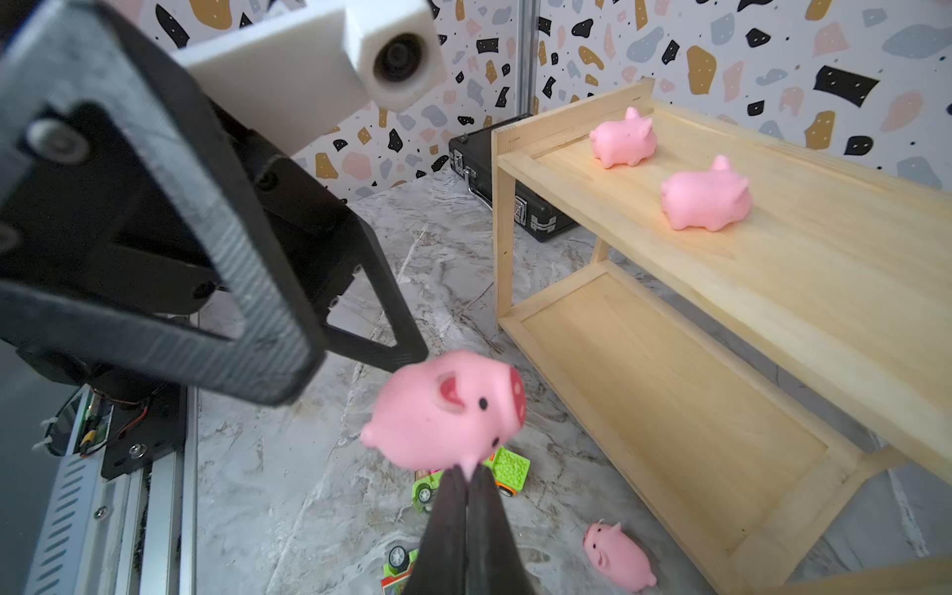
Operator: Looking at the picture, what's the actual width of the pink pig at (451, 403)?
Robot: 0.041 m.
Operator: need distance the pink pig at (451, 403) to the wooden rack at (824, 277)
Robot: 0.195 m.
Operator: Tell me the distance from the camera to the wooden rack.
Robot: 0.162 m.
